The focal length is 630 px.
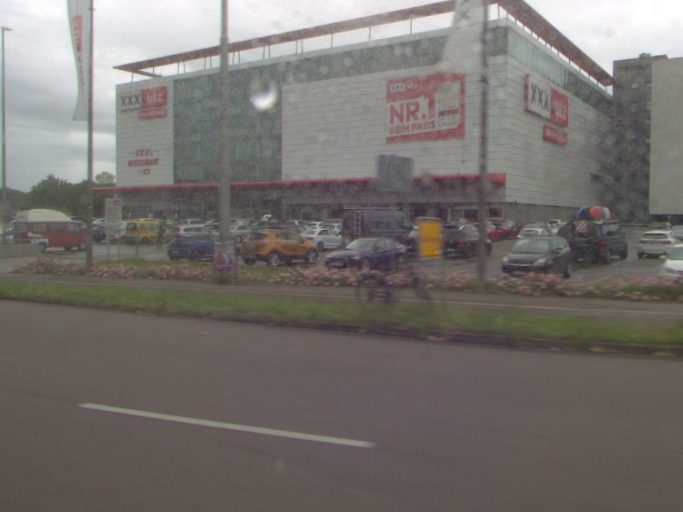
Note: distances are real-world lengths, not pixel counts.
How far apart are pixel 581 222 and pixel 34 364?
88.2 ft

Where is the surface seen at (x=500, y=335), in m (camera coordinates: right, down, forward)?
(2.42, 1.16, 9.53)

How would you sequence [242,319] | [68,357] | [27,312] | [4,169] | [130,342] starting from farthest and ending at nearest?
[4,169]
[27,312]
[242,319]
[130,342]
[68,357]

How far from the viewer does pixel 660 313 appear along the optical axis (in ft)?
36.4

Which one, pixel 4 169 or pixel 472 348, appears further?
pixel 4 169

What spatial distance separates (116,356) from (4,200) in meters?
37.0

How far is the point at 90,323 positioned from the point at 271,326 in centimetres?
343

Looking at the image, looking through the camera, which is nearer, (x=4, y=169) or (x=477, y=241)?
(x=477, y=241)

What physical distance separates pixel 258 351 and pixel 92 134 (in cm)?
1790

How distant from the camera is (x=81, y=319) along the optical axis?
12593mm

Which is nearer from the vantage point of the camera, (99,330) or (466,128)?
(99,330)

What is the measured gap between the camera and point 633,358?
27.0 ft

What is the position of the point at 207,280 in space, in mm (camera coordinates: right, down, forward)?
(-4203, 724, 20305)

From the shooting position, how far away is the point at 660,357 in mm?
8179

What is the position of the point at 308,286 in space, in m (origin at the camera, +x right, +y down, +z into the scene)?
(-0.90, 0.80, 17.66)

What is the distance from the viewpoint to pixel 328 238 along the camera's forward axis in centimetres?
4100

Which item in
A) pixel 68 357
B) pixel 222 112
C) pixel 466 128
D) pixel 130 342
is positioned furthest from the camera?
pixel 466 128

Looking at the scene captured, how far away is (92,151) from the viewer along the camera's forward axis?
24024 mm

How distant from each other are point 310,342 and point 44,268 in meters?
19.3

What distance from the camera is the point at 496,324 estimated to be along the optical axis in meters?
9.93

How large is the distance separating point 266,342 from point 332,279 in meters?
8.08

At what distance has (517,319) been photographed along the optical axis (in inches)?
402

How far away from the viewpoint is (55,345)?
31.8ft
